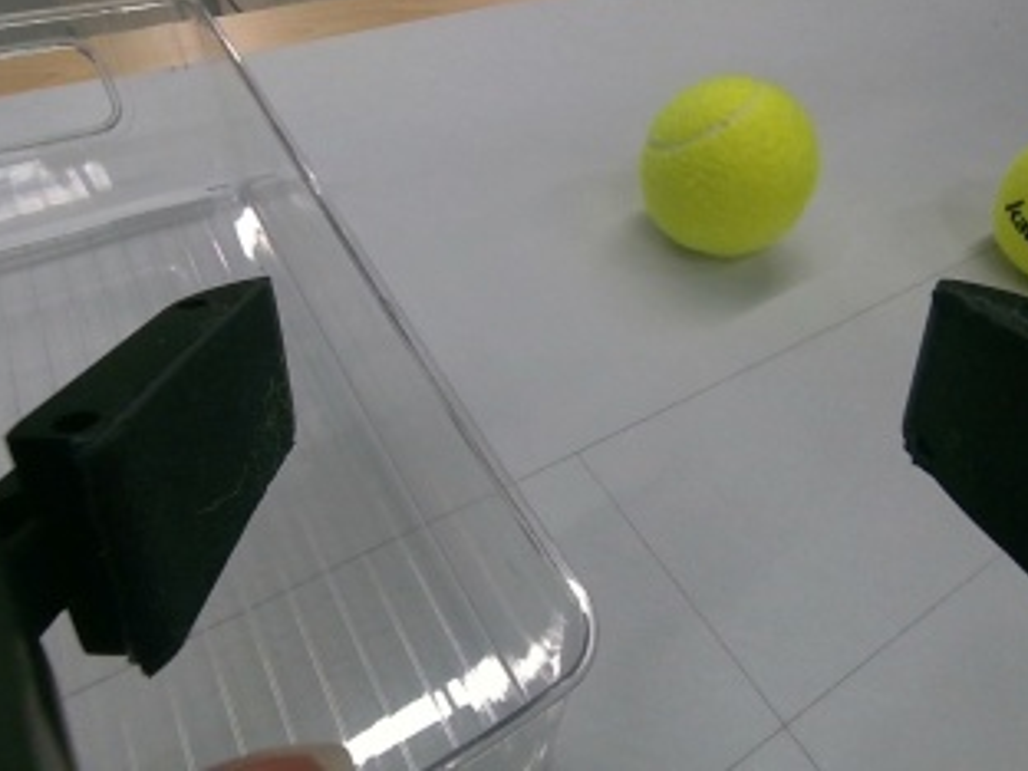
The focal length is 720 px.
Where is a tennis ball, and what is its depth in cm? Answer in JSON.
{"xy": [729, 153], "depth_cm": 24.3}
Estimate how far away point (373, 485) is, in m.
0.21
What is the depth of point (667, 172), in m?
0.26
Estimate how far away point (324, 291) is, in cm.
25.9
